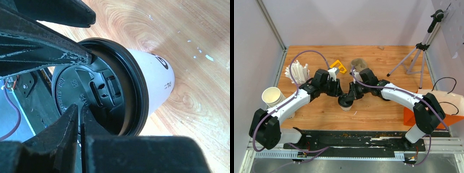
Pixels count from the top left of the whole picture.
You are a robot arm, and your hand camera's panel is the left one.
Question: Depth reading at the takeout coffee cup located at <156, 78>, in millimetres? Tell me briefly.
Answer: Maybe 165 mm.

Question: Work out how far the point at <184, 105> is from the point at <19, 50>. Report lengths in millimetres. Answer in a sentence.
Answer: I'd say 186 mm.

Question: How far back from the lens is the point at <184, 105>, in millimetres? Answer in a sentence.
Answer: It's about 224 mm away.

Question: Find the distance between the point at <63, 23> and the camera. Report lengths in millimetres. Tell me briefly.
Answer: Depth: 136 mm.

Question: From the camera's point of view, is the point at <72, 111> or the point at <181, 18> farther away? Answer in a sentence.
Answer: That would be the point at <181, 18>.

Question: Camera distance of the point at <55, 11>, in millimetres? Tell me briefly.
Answer: Maybe 123 mm.

